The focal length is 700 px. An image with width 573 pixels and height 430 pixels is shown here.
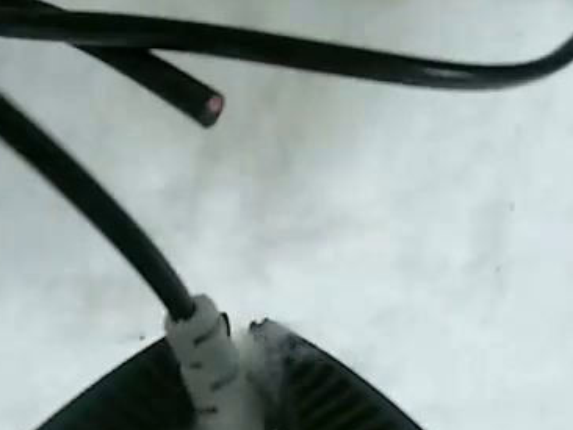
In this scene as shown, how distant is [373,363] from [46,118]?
0.304ft

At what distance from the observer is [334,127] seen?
14.7cm

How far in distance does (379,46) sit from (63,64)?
2.42 inches

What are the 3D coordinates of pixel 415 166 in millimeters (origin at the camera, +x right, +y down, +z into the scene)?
(28, -10, 154)

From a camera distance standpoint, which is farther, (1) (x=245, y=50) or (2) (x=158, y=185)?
(2) (x=158, y=185)

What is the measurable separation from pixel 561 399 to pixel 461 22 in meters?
0.102

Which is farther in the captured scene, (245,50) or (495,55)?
(495,55)

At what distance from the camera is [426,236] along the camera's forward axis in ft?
0.525

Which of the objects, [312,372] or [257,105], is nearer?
[312,372]

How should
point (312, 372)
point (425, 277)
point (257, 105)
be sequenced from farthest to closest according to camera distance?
1. point (425, 277)
2. point (257, 105)
3. point (312, 372)

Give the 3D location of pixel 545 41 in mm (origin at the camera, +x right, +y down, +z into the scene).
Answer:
(53, -36, 148)

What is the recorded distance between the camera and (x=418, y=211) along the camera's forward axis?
157mm

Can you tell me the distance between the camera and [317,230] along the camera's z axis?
0.509 ft

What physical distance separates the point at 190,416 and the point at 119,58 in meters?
0.062

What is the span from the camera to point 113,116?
0.140 metres

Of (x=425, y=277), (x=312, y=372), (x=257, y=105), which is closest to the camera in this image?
(x=312, y=372)

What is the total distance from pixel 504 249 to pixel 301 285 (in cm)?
4.8

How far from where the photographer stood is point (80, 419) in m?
0.102

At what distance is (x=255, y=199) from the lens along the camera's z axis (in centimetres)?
15.0

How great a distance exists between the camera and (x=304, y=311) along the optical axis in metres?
0.162

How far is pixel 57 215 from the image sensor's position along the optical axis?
14.5 cm

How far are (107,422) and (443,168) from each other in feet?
0.295

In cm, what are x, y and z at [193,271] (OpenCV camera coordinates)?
(-2.0, 1.2, 15.4)
